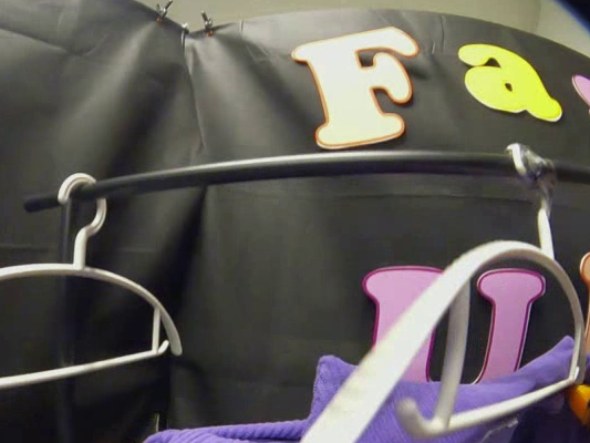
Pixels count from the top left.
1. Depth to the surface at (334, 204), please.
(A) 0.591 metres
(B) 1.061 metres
A
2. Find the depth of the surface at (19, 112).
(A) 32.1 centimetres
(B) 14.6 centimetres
A
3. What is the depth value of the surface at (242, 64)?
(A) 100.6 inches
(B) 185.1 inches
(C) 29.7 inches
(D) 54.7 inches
C
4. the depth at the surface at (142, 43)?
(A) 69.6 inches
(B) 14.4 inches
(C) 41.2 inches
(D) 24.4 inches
D
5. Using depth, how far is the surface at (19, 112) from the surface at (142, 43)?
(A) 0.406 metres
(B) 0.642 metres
A
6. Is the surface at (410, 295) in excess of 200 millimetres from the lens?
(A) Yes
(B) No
A
